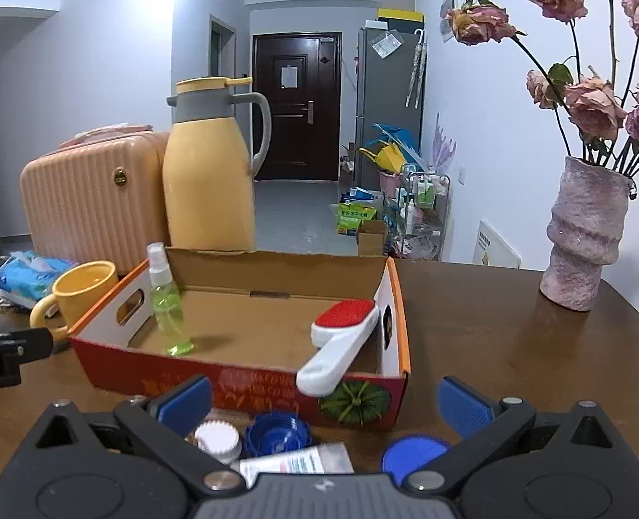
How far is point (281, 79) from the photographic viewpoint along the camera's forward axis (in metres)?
4.156

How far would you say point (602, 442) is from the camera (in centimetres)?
5.5

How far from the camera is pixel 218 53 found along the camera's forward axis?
3354 millimetres

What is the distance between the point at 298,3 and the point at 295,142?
1983 mm

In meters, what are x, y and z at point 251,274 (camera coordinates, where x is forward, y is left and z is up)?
(0.480, 0.095, -0.021)

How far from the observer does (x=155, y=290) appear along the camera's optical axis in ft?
1.096

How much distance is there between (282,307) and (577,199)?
1.528 feet

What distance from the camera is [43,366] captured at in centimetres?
32.2

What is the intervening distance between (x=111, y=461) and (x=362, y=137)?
3.021 meters

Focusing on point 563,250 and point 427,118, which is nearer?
point 563,250

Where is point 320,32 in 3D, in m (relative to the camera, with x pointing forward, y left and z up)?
(3.830, -0.003, 2.977)

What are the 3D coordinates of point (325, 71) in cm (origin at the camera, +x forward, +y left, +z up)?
(404.7, -6.1, 245.7)

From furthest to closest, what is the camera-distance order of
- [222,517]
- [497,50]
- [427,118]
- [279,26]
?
[279,26] > [427,118] > [497,50] > [222,517]

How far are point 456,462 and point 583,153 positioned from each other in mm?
526

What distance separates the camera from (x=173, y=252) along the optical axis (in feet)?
1.566

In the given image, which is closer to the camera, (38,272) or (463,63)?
(38,272)

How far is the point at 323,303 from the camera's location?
47.1cm

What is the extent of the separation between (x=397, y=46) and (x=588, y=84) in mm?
2766

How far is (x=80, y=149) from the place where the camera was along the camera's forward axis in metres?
0.439

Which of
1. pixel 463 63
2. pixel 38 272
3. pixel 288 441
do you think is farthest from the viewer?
pixel 463 63

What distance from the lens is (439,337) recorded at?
0.406 metres

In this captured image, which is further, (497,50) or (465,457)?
(497,50)

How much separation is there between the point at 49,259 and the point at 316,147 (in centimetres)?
427.5
